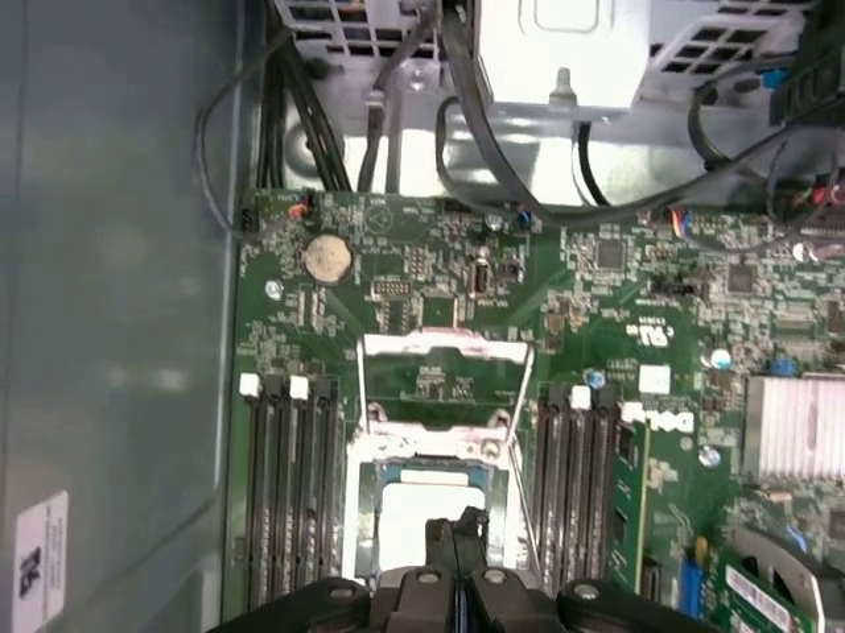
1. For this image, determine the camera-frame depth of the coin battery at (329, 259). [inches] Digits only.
8.8
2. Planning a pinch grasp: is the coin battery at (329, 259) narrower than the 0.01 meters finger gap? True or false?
false
